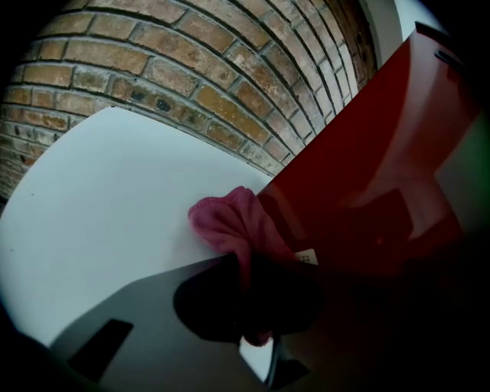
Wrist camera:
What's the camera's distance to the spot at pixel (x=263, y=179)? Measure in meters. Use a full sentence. In camera coordinates, the spot at pixel (x=263, y=179) has a depth of 0.425 m.
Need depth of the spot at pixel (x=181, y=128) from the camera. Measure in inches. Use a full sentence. From the viewpoint of this photo, the spot at pixel (x=181, y=128) is 9.2 in away.
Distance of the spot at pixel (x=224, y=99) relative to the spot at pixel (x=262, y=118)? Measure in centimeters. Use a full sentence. Measured point to point, the spot at pixel (x=262, y=118) and the spot at pixel (x=224, y=99) are 11.6 cm apart.
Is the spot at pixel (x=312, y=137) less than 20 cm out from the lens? No.
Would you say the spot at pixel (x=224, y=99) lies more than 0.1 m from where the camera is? Yes.
